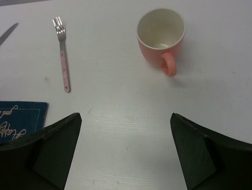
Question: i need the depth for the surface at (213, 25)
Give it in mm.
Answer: Looking through the camera, the surface at (213, 25) is about 347 millimetres away.

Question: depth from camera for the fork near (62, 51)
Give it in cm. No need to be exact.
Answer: The fork near (62, 51) has a depth from the camera of 41 centimetres.

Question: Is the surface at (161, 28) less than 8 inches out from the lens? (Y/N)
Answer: N

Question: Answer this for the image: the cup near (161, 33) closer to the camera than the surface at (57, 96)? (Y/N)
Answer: Y

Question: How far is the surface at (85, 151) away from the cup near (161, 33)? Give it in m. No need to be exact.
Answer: The estimated distance from the cup near (161, 33) to the surface at (85, 151) is 0.29 metres.

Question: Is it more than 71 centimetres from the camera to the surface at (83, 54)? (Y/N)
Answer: N

